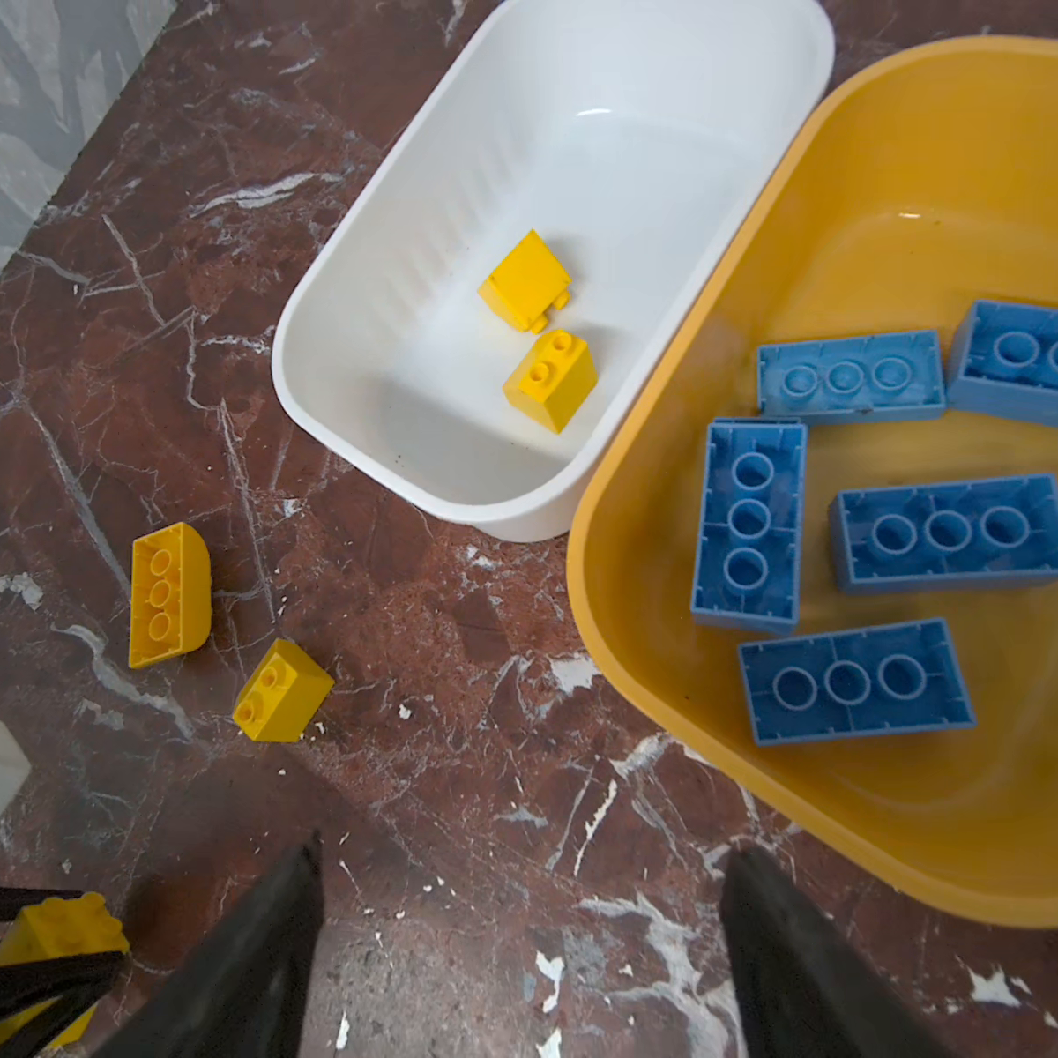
In the real world, how wide is the chunky yellow lego at [526, 288]? Roughly is fine.
About 4 cm.
The yellow tub at [1020, 170] and the white tub at [608, 122]: which is further from the camera?
The white tub.
How far away from the viewer does the chunky yellow lego at [526, 288] sit? Roughly is fine.
About 28 cm.
